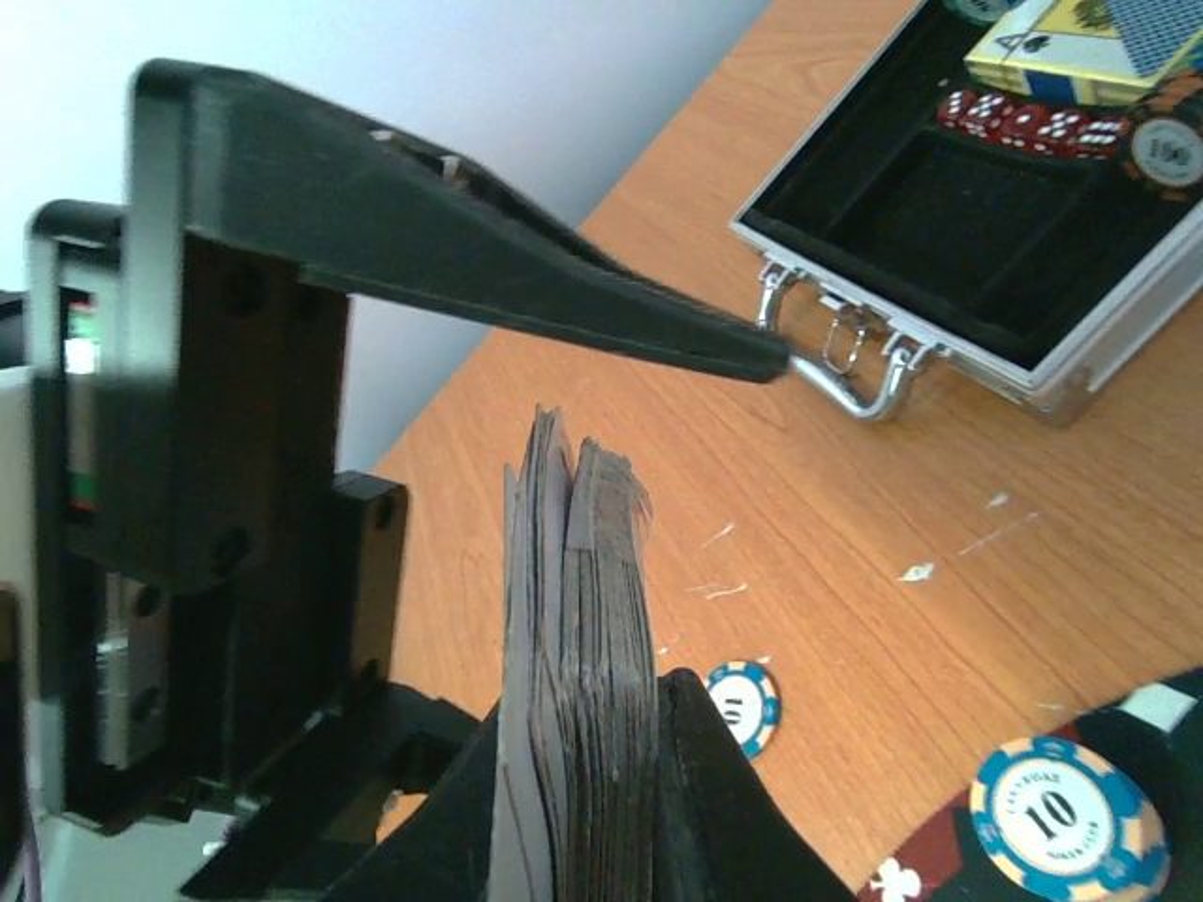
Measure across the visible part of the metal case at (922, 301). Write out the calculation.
Real size ≈ 12.8 cm
Edge pixels: (835, 401), (1047, 160)
Size in pixels = √((1047 - 835)² + (401 - 160)²) = 321 px
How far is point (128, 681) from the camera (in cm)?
11.0
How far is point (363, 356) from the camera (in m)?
0.666
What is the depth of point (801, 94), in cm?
47.0
